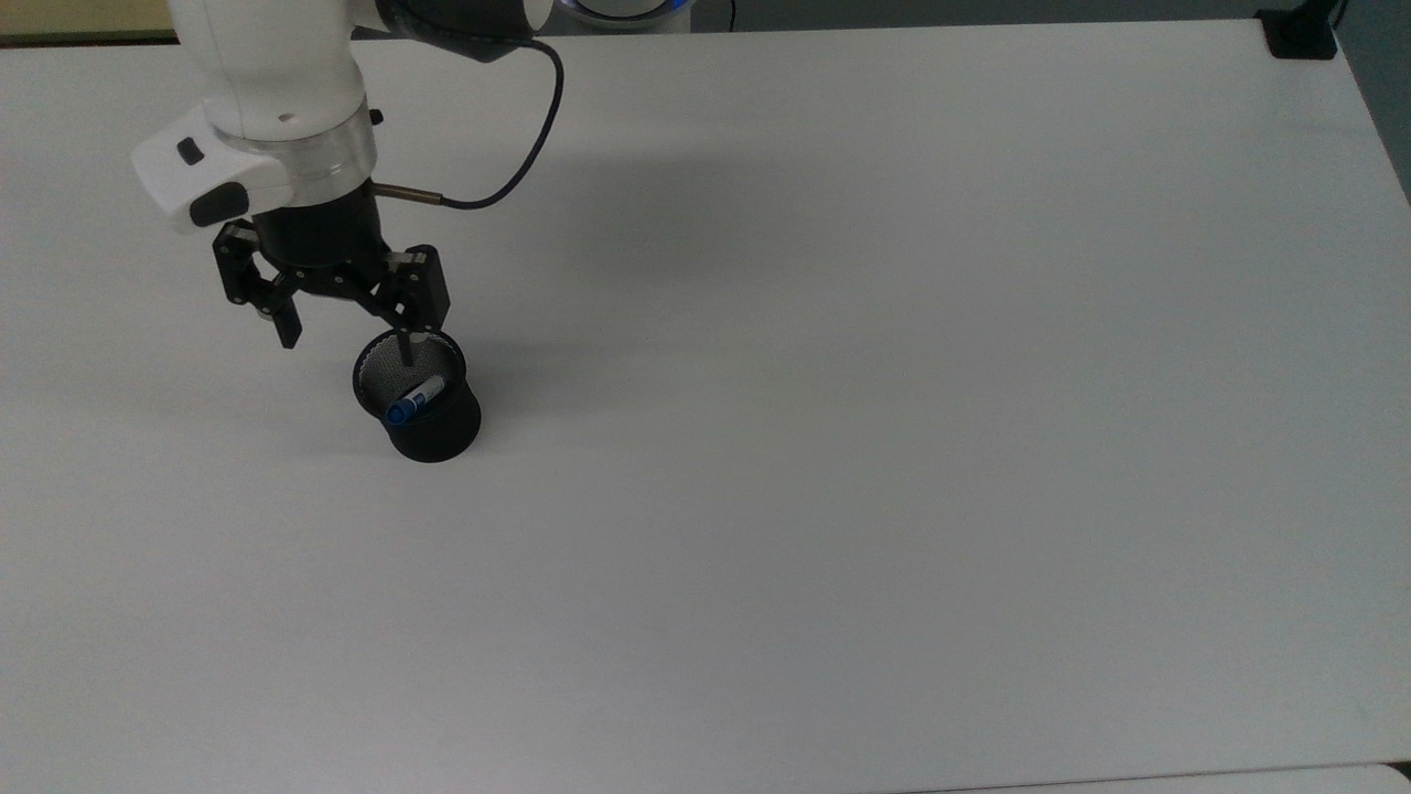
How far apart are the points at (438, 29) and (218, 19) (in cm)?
11.6
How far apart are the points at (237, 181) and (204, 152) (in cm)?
2.6
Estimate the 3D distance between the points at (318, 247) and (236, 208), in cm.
6.0
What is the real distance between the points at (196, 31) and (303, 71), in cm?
5.0
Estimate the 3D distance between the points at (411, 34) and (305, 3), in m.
0.093
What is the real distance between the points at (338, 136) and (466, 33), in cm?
9.1
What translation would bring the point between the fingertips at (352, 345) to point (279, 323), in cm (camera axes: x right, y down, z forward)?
-4.2, -1.4, -2.8
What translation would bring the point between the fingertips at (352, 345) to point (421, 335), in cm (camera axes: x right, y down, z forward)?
5.7, -0.6, -1.8
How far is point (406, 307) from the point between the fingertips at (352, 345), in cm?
6.4
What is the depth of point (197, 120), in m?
0.550
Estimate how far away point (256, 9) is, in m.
0.471
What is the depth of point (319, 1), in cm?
49.0
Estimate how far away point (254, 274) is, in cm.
68.8
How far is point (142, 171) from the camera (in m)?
0.539
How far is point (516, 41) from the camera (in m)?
0.564
